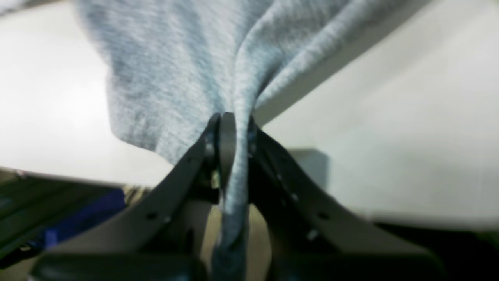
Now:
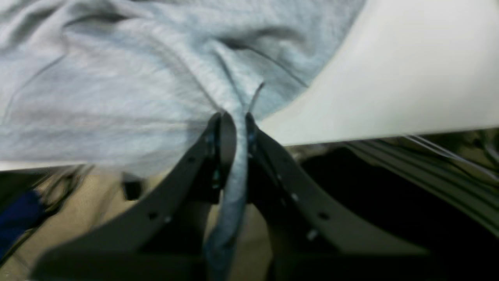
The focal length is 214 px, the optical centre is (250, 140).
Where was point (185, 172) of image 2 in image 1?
on the gripper
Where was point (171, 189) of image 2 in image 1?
on the gripper
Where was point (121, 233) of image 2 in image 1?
on the gripper
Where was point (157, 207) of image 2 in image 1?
on the gripper
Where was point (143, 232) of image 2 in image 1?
on the gripper
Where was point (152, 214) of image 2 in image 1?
on the gripper
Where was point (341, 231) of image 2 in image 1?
on the gripper
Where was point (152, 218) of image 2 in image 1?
on the gripper
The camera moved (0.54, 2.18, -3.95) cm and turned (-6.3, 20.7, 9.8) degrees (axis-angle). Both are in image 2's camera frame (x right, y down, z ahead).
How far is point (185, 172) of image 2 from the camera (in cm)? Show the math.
Match in image 1: it moves with the camera, so can't triangulate
Depth ≈ 7.7 cm
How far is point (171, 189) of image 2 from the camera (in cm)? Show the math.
Match in image 1: it moves with the camera, so can't triangulate
Depth ≈ 6.8 cm
